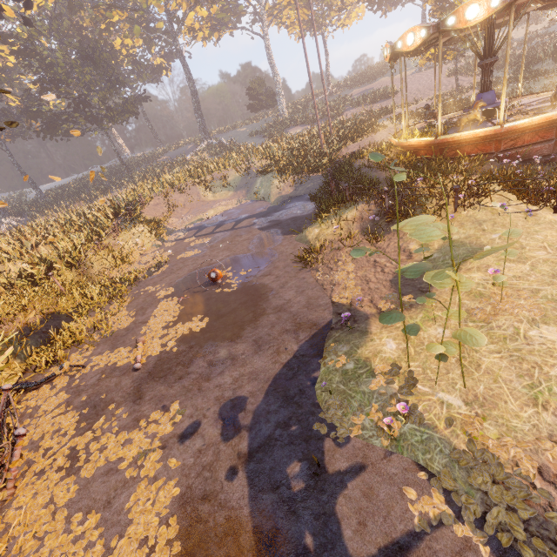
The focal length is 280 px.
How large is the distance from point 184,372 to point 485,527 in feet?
17.5

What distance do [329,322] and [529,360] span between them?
10.9 feet

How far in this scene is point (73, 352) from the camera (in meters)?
8.17

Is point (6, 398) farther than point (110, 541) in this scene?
Yes

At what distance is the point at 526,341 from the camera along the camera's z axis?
4.07m

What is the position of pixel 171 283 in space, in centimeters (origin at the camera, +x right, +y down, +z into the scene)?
(-404, 18, 1055)

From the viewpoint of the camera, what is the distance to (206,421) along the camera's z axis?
4.88m

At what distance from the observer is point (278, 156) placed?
20.2 m

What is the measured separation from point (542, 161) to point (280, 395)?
42.2 feet

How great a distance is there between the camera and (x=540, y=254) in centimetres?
543

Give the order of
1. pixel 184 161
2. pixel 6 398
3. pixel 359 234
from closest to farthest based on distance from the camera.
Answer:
1. pixel 6 398
2. pixel 359 234
3. pixel 184 161

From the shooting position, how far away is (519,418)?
11.0ft

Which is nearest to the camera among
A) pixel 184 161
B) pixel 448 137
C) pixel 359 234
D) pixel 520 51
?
pixel 359 234

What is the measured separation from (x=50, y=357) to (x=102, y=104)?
123 feet

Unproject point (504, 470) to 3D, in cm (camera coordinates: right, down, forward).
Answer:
(243, 207, 300)

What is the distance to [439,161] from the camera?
35.9ft

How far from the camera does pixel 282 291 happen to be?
7.86 meters

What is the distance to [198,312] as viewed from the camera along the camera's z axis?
8133 millimetres

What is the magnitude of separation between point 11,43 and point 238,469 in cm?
5175

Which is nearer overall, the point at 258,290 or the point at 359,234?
the point at 258,290

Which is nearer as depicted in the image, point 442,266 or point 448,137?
point 442,266

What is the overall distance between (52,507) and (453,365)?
653cm

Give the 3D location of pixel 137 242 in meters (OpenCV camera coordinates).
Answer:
(-7.81, -2.01, 15.48)
